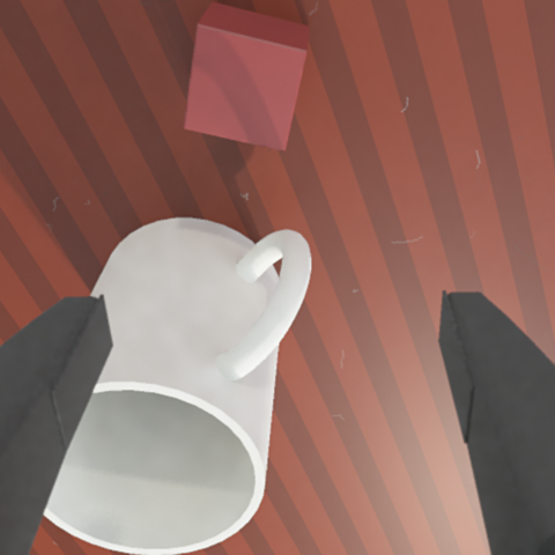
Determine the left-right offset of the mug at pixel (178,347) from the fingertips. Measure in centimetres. 3.7 centimetres left, approximately.
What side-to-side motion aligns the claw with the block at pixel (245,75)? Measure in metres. It's 0.015 metres left.
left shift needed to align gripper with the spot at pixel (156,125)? yes
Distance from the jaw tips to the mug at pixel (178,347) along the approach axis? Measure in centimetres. The mug at pixel (178,347): 6.7 centimetres.
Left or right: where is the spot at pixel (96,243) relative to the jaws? The answer is left.
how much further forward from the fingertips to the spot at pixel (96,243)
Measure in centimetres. 15.4 centimetres ahead.
